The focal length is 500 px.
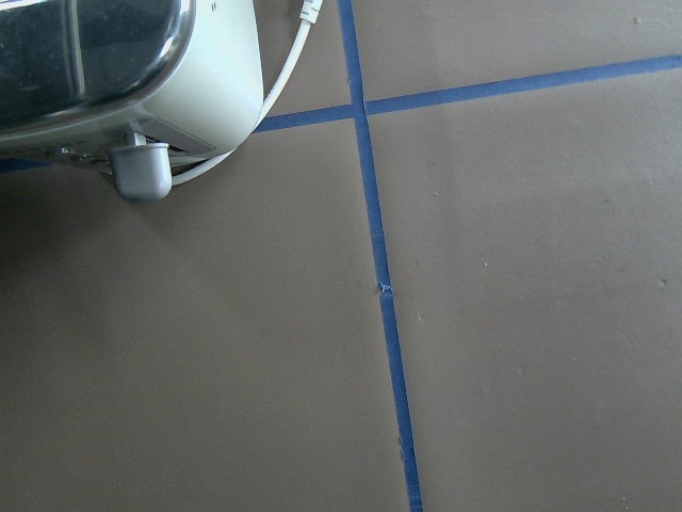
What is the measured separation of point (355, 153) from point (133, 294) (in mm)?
196

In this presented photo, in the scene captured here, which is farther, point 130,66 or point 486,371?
point 486,371

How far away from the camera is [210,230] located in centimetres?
36.7

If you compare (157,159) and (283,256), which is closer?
(157,159)

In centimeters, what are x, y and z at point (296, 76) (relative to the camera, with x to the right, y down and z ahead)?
(-3.2, -13.2, 35.9)

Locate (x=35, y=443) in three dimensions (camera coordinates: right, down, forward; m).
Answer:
(-0.235, 0.142, 0.379)

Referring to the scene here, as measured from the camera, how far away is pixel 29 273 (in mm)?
371

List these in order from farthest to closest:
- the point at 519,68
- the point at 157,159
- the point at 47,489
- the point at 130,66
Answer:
the point at 47,489 → the point at 519,68 → the point at 157,159 → the point at 130,66

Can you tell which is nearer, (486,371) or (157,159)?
(157,159)

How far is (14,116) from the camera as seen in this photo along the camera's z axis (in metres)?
0.186

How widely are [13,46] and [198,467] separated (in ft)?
1.011

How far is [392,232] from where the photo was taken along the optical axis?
0.364 m

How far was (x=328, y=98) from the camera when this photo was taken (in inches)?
14.14

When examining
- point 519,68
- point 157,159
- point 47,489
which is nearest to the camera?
point 157,159

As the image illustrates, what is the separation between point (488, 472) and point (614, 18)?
34.2 cm

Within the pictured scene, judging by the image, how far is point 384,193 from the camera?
1.189ft

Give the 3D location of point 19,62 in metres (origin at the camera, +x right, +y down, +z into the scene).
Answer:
(-0.119, -0.073, 0.182)

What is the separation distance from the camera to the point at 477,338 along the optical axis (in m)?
0.368

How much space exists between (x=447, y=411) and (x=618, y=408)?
0.127 meters

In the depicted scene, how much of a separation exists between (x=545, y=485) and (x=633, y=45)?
1.077ft

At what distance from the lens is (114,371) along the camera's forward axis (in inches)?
14.75

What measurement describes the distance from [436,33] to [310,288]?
0.671 feet

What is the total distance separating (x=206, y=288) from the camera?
0.370 meters
